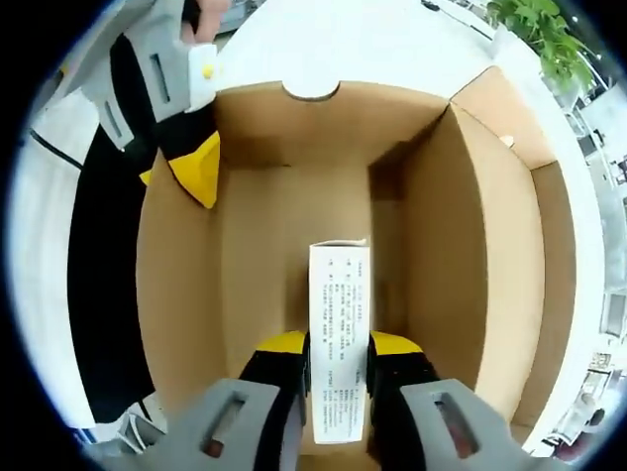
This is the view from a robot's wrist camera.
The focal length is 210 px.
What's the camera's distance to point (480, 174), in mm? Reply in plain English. The camera sees point (480, 174) at a depth of 73 millimeters.
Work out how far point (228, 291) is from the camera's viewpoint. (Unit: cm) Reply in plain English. In camera coordinates, point (228, 291) has a depth of 15.4 centimeters.
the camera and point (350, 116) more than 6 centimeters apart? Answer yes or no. Yes
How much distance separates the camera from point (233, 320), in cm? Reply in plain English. The camera is separated from point (233, 320) by 14.9 centimeters.
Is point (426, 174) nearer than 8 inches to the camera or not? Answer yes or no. Yes
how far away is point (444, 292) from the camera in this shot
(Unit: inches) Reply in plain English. In this image, the depth of point (444, 292) is roughly 3.8 inches.
